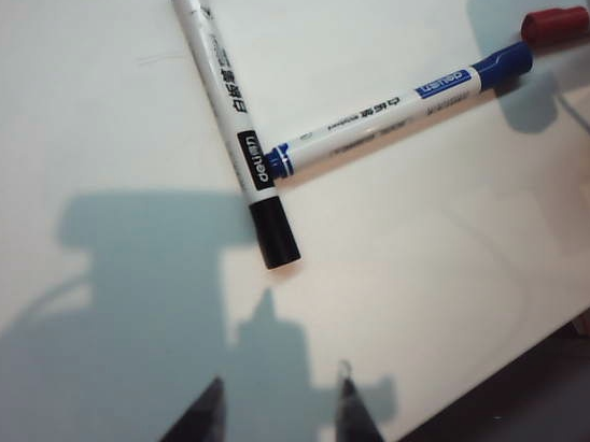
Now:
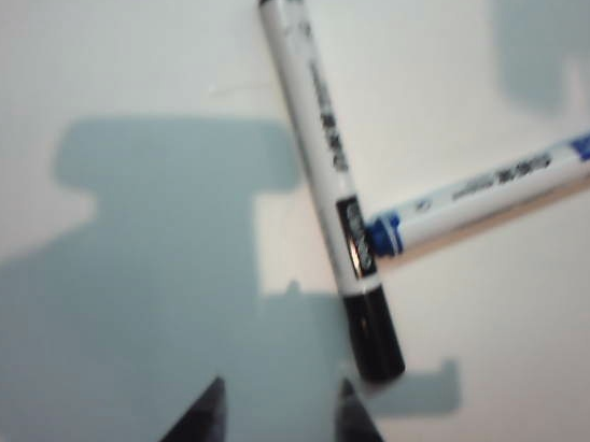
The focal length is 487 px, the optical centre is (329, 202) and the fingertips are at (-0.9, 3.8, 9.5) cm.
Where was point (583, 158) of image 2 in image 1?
[423, 97]
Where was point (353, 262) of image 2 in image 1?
[254, 178]
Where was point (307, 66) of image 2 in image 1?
[209, 37]
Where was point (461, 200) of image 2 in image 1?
[334, 131]
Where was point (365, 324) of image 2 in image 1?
[266, 224]
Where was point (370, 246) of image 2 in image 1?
[267, 168]
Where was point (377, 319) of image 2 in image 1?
[276, 221]
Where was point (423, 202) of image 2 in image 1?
[306, 134]
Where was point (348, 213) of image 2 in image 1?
[247, 142]
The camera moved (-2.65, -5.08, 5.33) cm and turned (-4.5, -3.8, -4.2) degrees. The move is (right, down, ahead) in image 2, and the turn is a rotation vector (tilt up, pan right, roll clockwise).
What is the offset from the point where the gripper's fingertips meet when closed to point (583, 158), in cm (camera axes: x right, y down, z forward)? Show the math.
In image 1: (423, 97)
Lens distortion: small
Corrected for the turn = (423, 97) rotated by (4.5, 3.8, 4.2) degrees = (468, 63)
Shift in x = 468 − 583 = -115 px
Pixels from centre = 468 − 329 = 139 px
Depth = (focal length × move right − pixels from centre × move ahead) / shift = (487 × (-2.65) − 139 × 5.33) / (-115) = (-1290.55 − 740.87) / (-115) = -2031.42 / (-115) = 17.7 cm
Right of the camera = (x − centre x) × depth / focal length = (583 − 329) × 17.7 / 487 = 9.2 cm
Down from the camera = (y − centre y) × depth / focal length = (158 − 202) × 17.7 / 487 = -1.6 cm
Offset = (right, down, depth) − fingertips = (9.2, -1.6, 17.7) − (-0.9, 3.8, 9.5) = (10.1, -5.4, 8.2) cm
If I closed now, would that point be between the fingertips? no
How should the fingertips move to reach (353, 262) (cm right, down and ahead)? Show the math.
In image 1: (254, 178)
Lens distortion: small
Corrected for the turn = (254, 178) rotated by (4.5, 3.8, 4.2) degrees = (290, 136)
Shift in y = 136 − 262 = -126 px
Pixels from centre = 136 − 202 = -66 px
Depth = (focal length × move down − pixels from centre × move ahead) / shift = (487 × (-5.08) − (-66) × 5.33) / (-126) = (-2473.96 − (-351.78)) / (-126) = -2122.18 / (-126) = 16.8 cm
Right of the camera = (x − centre x) × depth / focal length = (353 − 329) × 16.8 / 487 = 0.8 cm
Down from the camera = (y − centre y) × depth / focal length = (262 − 202) × 16.8 / 487 = 2.1 cm
Offset = (right, down, depth) − fingertips = (0.8, 2.1, 16.8) − (-0.9, 3.8, 9.5) = (1.7, -1.7, 7.3) cm
If I closed now, would that point be between the fingertips? no
